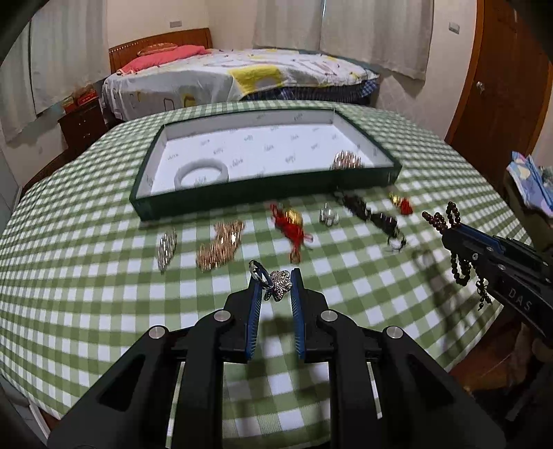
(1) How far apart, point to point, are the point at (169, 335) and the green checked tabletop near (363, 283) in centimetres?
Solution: 15.7 centimeters
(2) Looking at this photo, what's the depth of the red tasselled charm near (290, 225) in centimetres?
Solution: 19.8 centimeters
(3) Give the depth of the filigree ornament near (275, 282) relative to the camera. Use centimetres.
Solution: 12.4 centimeters
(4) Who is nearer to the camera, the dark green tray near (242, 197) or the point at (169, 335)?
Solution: the point at (169, 335)
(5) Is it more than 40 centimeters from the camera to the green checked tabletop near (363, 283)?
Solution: no
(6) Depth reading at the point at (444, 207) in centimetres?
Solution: 24.7 centimeters
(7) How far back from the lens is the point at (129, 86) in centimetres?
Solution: 93.0 centimeters
